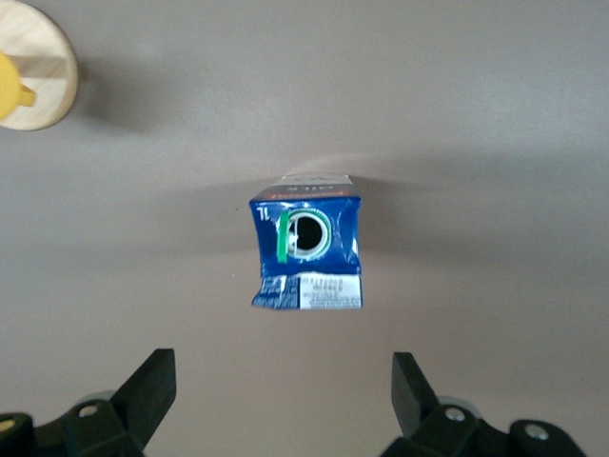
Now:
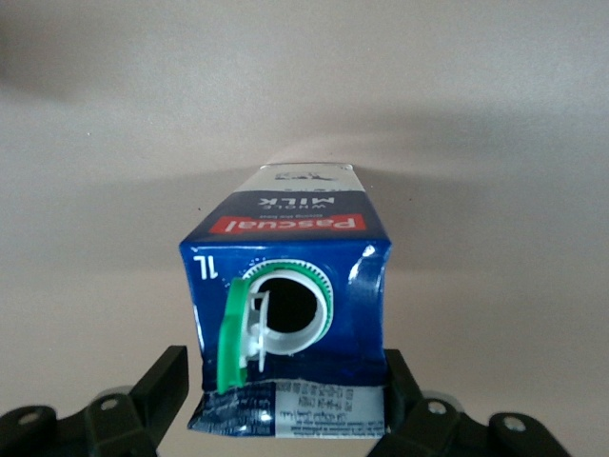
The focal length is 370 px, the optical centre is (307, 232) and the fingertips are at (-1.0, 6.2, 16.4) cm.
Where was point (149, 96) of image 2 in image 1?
[204, 129]
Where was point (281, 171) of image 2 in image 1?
[298, 177]
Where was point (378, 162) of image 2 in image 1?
[366, 172]
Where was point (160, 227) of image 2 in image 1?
[208, 222]
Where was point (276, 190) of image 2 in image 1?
[296, 184]
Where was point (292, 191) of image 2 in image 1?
[306, 184]
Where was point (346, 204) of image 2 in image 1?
[340, 188]
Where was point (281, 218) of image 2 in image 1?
[301, 193]
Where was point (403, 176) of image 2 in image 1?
[385, 182]
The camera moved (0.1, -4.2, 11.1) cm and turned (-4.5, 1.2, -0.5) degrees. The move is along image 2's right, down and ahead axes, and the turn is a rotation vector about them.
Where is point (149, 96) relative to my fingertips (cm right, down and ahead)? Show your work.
Match in image 1: (204, 129)
Lens distortion: small
Without the rotation = (204, 129) rotated by (4.5, -1.2, 0.5) degrees = (194, 95)
Disparity in x = 194 - 149 = 45 px
Pixels from centre = 194 - 307 = -113 px
Depth = (focal length * move right - pixels from centre * move ahead) / disparity = (370 * 0.1 - (-113) * 11.1) / 45 = (37 - (-1254.3)) / 45 = 1291.3 / 45 = 28.7 cm
Right of the camera = (x - centre x) * depth / focal length = (149 - 307) * 28.7 / 370 = -12.3 cm
Down from the camera = (y - centre y) * depth / focal length = (96 - 232) * 28.7 / 370 = -10.5 cm
From the fingertips = (right, down, depth) - fingertips = (-12.3, -10.5, 28.7) - (-1.0, 6.2, 16.4) = (-11.3, -16.7, 12.3) cm
Between the fingers? no
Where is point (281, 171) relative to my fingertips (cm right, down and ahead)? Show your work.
Match in image 1: (298, 177)
Lens distortion: small
Without the rotation = (298, 177) rotated by (4.5, -1.2, 0.5) degrees = (291, 147)
Disparity in y = 147 - 171 = -24 px
Pixels from centre = 147 - 232 = -85 px
Depth = (focal length * move down - pixels from centre * move ahead) / disparity = (370 * (-4.2) - (-85) * 11.1) / (-24) = (-1554 - (-943.5)) / (-24) = -610.5 / (-24) = 25.4 cm
Right of the camera = (x - centre x) * depth / focal length = (281 - 307) * 25.4 / 370 = -1.8 cm
Down from the camera = (y - centre y) * depth / focal length = (171 - 232) * 25.4 / 370 = -4.2 cm
From the fingertips = (right, down, depth) - fingertips = (-1.8, -4.2, 25.4) - (-1.0, 6.2, 16.4) = (-0.8, -10.4, 9.0) cm
Between the fingers? no
